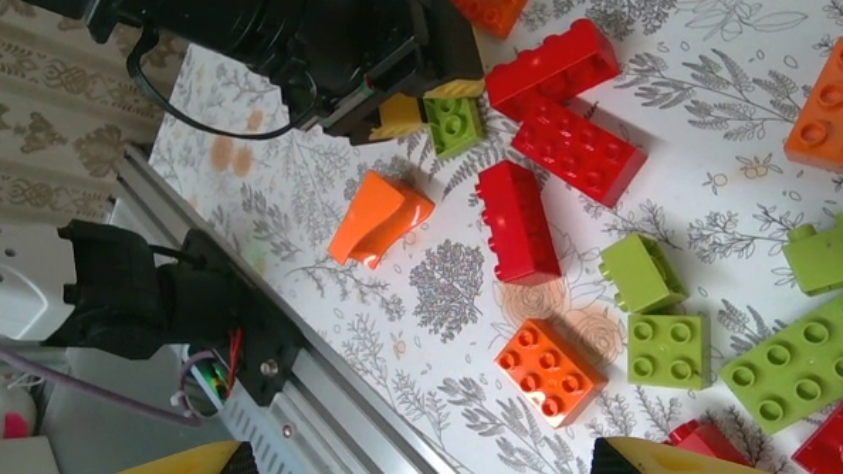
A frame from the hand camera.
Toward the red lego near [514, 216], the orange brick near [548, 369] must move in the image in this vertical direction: up.
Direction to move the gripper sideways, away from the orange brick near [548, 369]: left.
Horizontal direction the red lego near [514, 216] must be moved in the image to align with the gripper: left.
